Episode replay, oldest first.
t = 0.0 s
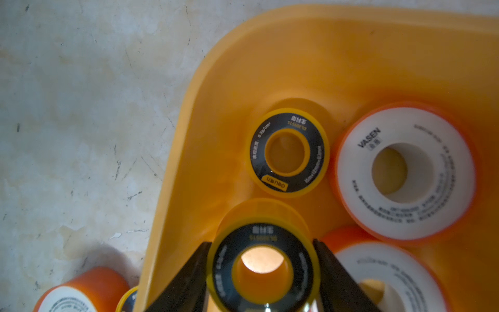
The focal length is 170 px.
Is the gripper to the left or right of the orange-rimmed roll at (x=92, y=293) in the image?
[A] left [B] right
B
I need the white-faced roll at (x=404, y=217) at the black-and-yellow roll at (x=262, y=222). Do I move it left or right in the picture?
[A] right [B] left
B
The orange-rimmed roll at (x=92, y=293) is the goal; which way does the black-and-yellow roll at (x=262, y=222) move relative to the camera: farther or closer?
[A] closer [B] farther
B
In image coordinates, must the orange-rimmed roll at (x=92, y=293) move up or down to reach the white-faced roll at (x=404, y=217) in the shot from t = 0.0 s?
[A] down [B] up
B
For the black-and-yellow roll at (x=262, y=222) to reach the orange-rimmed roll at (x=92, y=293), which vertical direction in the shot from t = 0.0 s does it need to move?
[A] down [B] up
A
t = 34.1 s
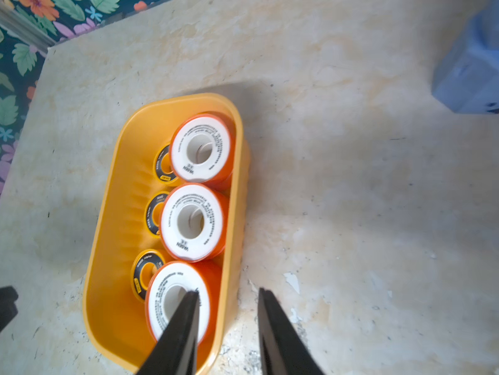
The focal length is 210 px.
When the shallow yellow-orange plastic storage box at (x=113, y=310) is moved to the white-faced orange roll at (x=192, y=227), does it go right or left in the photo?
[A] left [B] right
B
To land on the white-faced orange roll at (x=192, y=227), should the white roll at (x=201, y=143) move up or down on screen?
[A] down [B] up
A
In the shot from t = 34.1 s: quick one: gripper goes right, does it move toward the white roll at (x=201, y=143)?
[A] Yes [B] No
B
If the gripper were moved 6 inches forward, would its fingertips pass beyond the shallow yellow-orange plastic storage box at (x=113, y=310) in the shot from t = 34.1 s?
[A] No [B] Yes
B
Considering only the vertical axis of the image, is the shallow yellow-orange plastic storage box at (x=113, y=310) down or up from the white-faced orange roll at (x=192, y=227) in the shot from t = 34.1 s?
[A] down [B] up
A
